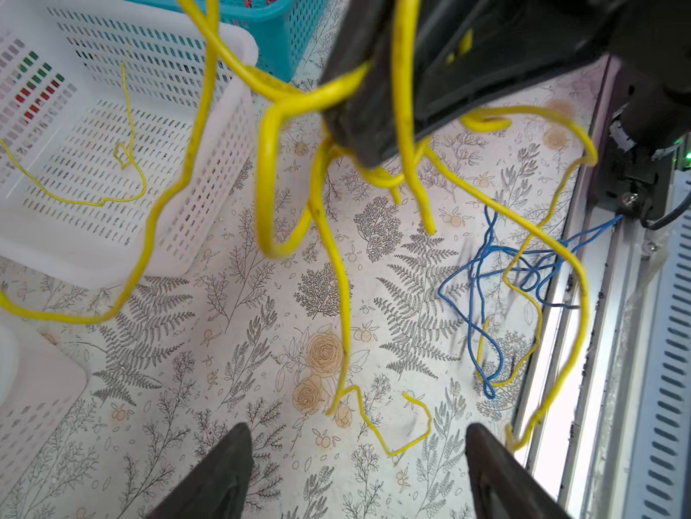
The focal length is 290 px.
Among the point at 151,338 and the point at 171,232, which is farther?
the point at 151,338

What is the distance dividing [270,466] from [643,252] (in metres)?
0.418

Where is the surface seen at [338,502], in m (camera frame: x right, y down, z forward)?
(-0.006, 0.198, 0.246)

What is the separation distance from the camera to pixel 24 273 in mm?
364

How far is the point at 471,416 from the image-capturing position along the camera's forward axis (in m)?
0.254

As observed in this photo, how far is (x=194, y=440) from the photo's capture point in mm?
278

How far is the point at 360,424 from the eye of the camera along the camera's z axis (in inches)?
10.38

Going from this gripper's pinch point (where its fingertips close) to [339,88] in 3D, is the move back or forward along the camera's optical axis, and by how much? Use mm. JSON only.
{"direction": "back", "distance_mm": 41}

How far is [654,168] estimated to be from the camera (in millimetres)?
304

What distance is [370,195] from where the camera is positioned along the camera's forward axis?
34.4 centimetres

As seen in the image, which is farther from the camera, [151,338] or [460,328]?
[151,338]

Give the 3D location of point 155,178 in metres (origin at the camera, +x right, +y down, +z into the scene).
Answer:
(-0.237, -0.094, 0.382)

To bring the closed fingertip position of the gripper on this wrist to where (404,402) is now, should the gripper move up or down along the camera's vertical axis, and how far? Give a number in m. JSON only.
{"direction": "down", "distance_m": 0.071}

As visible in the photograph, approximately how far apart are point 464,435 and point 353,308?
0.149 metres

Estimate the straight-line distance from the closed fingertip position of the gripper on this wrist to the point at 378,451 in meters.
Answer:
0.197

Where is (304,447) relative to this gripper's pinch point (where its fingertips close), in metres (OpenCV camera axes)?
(-0.041, 0.107, 0.172)

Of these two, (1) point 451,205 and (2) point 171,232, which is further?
(1) point 451,205

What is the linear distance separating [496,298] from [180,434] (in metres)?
0.334

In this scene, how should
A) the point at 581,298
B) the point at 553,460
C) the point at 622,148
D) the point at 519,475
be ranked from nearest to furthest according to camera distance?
the point at 519,475, the point at 553,460, the point at 581,298, the point at 622,148

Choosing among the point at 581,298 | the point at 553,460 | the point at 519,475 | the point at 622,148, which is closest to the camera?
the point at 519,475

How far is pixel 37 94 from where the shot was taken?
407 millimetres

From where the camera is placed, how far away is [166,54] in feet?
1.152

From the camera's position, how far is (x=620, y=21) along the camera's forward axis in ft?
0.224

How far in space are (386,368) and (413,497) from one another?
0.102m

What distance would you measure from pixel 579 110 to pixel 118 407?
604 mm

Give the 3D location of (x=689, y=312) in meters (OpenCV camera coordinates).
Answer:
(0.333, 0.047, 0.260)
